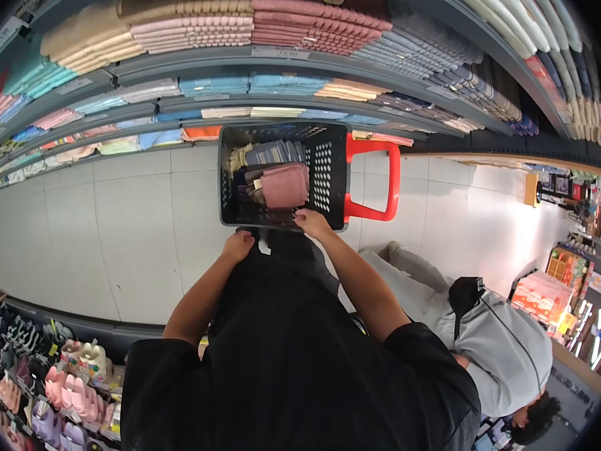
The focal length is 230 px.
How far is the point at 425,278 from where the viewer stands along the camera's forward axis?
1.219 meters

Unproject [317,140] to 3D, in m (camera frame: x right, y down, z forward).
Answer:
(0.080, -0.390, 1.011)

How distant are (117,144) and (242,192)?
2.538 feet

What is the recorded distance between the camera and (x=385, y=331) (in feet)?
1.062

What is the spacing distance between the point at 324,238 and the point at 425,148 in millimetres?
1048

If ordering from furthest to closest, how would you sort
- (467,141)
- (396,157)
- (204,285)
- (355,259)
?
1. (467,141)
2. (396,157)
3. (355,259)
4. (204,285)

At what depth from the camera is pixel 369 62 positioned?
0.371m

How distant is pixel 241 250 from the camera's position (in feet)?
1.930

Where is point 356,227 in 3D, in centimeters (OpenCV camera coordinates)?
(40.9, 1.6, 165.1)

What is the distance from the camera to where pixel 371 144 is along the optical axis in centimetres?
64.0

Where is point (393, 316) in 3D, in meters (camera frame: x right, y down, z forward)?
(0.157, 0.150, 0.341)

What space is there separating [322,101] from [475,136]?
75.5cm

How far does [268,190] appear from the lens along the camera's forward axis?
103.1cm

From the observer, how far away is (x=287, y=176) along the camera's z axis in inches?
39.15

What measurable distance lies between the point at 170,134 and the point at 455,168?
2.411 meters

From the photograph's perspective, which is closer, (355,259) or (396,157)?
(355,259)

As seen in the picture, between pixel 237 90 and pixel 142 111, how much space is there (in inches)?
12.18

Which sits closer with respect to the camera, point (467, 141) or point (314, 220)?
point (314, 220)

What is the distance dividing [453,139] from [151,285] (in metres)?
2.124

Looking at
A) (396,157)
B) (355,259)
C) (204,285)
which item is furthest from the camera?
(396,157)

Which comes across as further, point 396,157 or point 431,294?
point 431,294

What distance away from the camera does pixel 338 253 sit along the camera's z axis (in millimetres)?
521

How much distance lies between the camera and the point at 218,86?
49.6 cm
